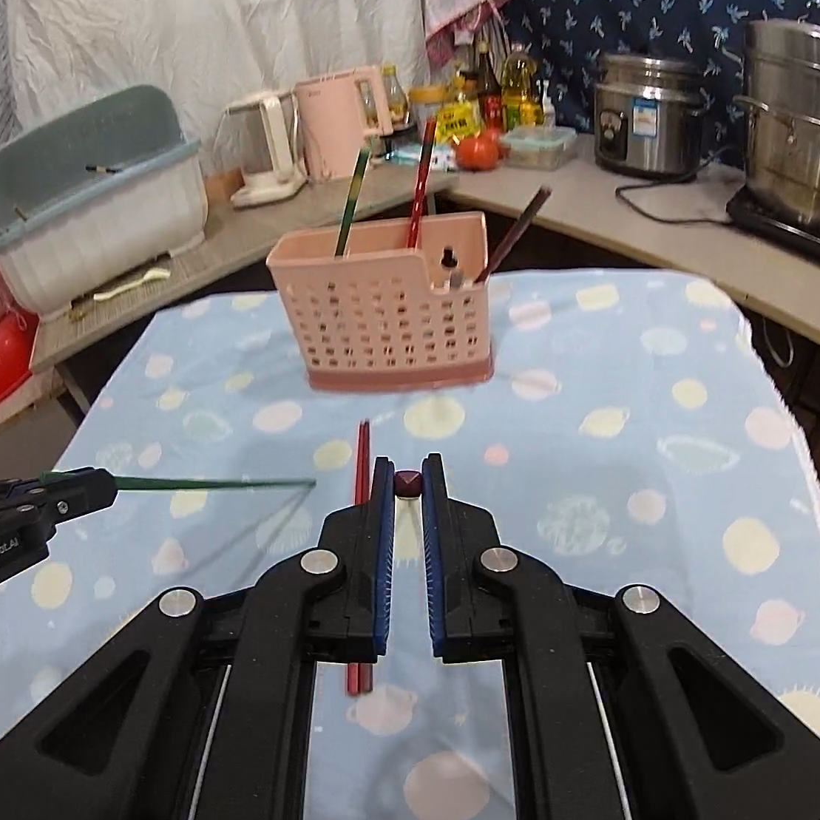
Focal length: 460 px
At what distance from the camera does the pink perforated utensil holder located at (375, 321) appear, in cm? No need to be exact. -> It's about 40 cm away.
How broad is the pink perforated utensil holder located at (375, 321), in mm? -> Probably around 180 mm.
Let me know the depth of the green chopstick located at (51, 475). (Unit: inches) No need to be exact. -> 6 in from the camera.
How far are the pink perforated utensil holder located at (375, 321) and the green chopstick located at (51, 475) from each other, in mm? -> The distance is about 289 mm.
